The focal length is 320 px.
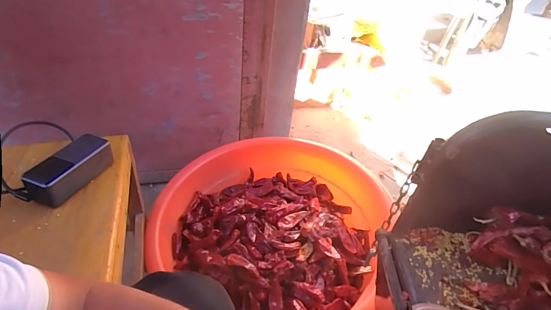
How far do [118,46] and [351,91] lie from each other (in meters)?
1.00

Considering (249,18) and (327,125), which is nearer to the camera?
(249,18)

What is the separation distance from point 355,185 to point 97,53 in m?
0.74

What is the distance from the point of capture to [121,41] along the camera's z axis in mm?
765

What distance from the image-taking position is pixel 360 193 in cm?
86.3

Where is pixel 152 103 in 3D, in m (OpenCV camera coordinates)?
(-0.344, -0.144, 0.892)

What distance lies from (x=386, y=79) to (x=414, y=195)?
1.16 m

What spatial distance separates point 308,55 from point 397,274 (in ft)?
3.33

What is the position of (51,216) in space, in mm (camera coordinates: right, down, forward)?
(-329, 91, 469)

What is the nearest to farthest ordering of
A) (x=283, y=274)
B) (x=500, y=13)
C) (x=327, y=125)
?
(x=283, y=274) → (x=327, y=125) → (x=500, y=13)

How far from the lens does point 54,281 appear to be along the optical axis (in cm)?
30.3

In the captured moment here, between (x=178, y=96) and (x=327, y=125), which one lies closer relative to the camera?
(x=178, y=96)

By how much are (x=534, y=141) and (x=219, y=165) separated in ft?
2.38

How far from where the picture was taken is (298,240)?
28.72 inches

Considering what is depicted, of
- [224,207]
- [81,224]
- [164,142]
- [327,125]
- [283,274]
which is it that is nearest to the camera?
[81,224]

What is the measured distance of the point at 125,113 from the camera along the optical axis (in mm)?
893

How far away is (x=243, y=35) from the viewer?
2.703 ft

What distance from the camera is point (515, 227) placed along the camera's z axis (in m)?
0.42

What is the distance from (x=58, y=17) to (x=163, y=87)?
272 millimetres

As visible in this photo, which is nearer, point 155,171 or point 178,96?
point 178,96

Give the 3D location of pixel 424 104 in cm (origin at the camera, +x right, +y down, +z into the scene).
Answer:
(75.5, -25.6, 161.9)

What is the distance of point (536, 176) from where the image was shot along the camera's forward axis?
0.41 m

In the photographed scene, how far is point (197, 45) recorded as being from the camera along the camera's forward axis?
2.645 feet
